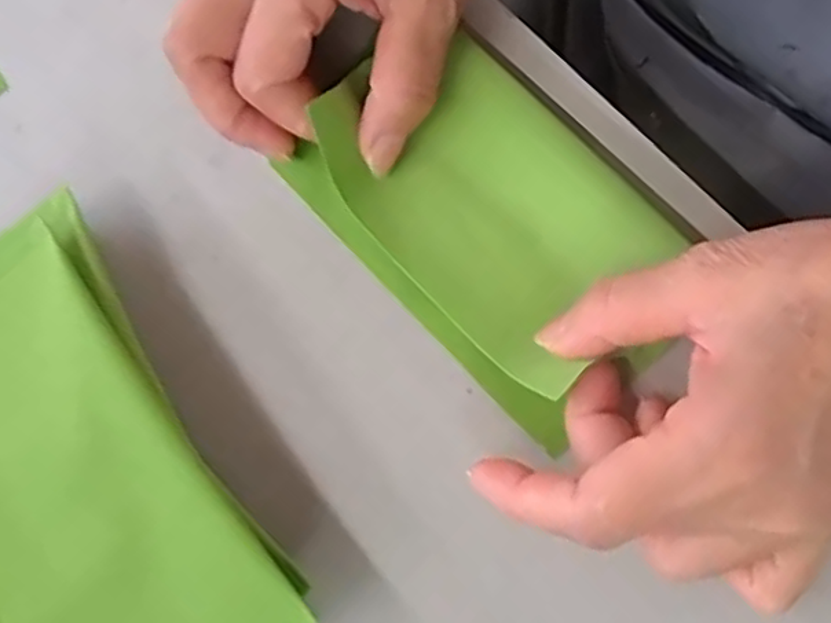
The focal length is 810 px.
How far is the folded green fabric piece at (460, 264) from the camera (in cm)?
27.4
